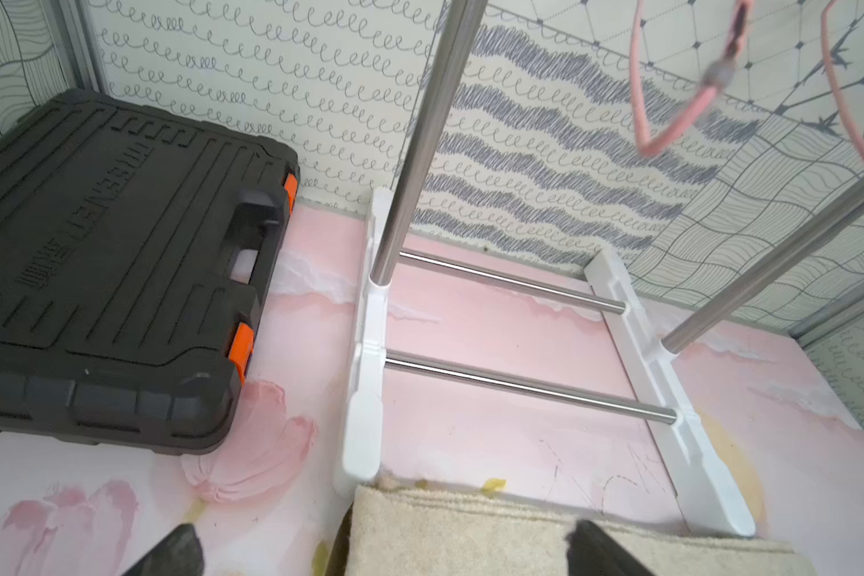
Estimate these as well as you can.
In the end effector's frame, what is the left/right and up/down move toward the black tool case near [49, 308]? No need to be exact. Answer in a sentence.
The sideways and vertical offset from the gripper's axis to the black tool case near [49, 308] is 10in to the left and 1in down.
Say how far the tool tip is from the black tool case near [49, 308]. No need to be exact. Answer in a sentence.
From the fingertips, the distance to the black tool case comes to 12in.
